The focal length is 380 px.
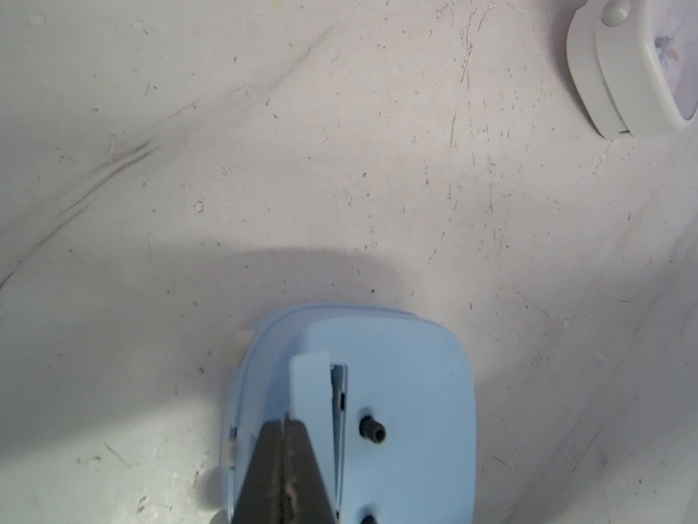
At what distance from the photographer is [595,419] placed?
0.266 metres

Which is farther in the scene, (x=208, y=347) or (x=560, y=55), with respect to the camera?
(x=560, y=55)

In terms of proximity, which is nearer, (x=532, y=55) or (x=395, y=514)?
(x=395, y=514)

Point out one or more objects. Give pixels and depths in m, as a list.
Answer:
- blue alarm (405,423): 0.143 m

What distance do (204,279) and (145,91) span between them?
0.072 m

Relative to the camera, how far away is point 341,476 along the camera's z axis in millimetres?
130

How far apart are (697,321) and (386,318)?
31.0 cm

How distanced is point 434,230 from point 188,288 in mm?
124

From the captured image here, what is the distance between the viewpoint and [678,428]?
0.312 meters

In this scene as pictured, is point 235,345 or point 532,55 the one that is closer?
point 235,345

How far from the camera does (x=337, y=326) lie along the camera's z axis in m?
0.130

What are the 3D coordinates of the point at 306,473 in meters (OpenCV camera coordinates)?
(-0.009, 0.039, 0.079)

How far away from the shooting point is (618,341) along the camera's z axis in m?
0.282

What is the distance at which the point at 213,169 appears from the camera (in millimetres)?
145

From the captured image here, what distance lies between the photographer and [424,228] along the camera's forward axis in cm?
20.1

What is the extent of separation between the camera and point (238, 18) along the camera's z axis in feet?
0.497

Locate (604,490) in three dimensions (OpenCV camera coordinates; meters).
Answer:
(0.148, 0.125, 0.267)

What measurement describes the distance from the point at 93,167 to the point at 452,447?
6.39 inches
